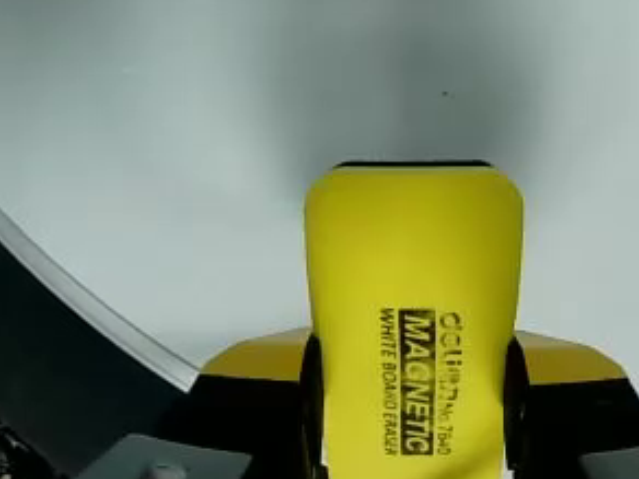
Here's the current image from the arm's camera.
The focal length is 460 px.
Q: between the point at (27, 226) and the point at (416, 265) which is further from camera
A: The point at (27, 226)
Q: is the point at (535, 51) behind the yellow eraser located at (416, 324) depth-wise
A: Yes
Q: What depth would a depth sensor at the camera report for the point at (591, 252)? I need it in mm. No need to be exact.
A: 164 mm
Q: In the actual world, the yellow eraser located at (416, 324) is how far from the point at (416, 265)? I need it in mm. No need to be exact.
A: 15 mm
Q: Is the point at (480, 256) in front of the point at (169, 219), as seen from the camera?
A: Yes
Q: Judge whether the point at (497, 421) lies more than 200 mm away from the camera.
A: No
